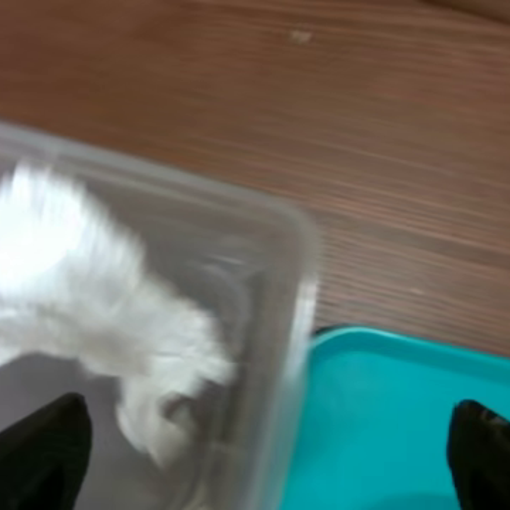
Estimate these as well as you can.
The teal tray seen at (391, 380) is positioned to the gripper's right.
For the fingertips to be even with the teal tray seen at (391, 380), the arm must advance 14.5 centimetres.
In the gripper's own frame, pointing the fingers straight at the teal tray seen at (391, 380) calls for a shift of 7.2 centimetres right and 11.6 centimetres down.
